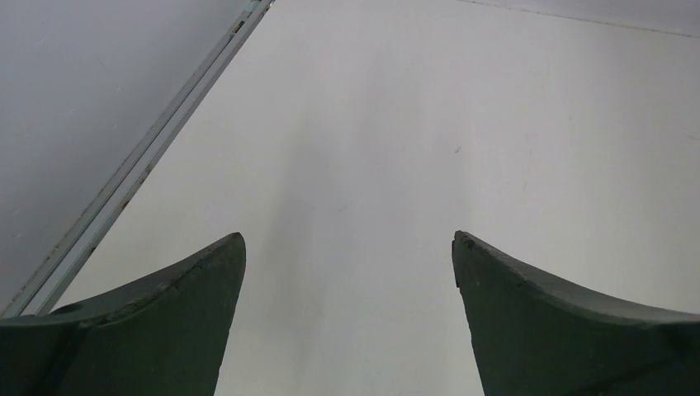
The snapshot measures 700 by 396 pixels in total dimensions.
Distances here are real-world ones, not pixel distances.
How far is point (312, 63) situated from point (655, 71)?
1.190 feet

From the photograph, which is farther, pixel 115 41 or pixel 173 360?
pixel 115 41

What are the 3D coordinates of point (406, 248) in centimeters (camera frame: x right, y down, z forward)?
(4.0, 3.6, 25.9)

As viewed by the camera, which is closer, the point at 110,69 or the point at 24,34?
the point at 24,34

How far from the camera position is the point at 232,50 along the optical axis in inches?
15.45

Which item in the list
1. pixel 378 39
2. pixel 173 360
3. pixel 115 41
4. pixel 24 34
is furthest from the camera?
pixel 378 39

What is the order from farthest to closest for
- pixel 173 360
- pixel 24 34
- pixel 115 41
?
pixel 115 41 → pixel 24 34 → pixel 173 360

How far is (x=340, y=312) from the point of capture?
0.763 ft

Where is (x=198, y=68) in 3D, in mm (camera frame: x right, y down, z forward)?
(-175, -149, 403)

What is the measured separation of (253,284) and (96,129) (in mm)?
197

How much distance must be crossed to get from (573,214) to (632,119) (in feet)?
0.464

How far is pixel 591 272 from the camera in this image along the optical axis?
24.9cm

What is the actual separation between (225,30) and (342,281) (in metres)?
0.365

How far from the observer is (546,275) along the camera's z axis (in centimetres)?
9.7

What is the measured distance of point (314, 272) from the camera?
24.7cm

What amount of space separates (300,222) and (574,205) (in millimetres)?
216

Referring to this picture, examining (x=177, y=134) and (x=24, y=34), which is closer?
(x=24, y=34)

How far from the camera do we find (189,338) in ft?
0.315

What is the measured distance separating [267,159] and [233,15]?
264mm

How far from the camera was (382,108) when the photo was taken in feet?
1.102

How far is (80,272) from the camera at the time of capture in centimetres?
24.3

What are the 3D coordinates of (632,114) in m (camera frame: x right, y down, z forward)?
(0.270, -0.082, 0.337)

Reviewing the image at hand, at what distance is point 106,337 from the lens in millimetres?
63
